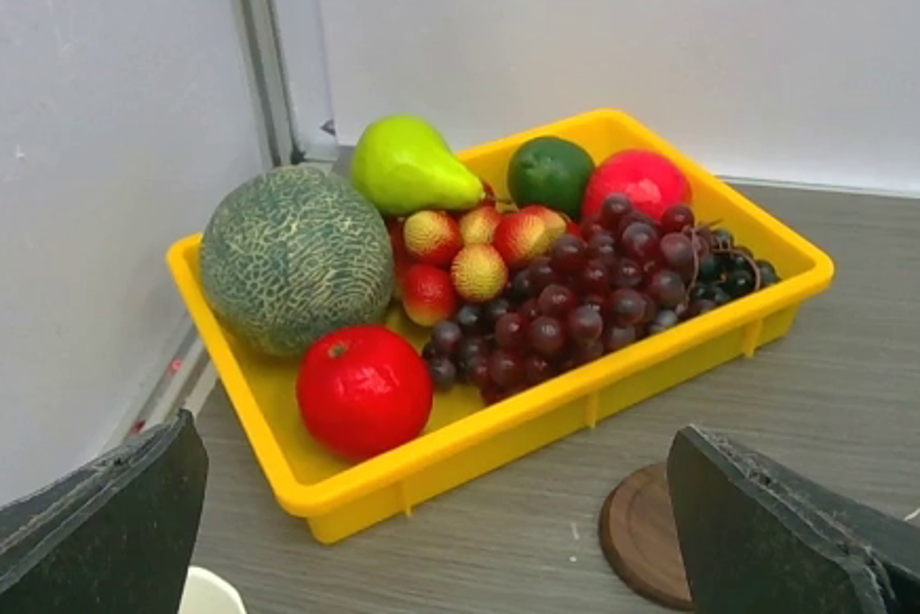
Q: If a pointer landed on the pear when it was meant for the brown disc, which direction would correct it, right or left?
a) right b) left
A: a
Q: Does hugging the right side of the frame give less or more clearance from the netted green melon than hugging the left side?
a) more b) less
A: a
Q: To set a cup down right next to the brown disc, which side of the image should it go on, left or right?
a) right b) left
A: a
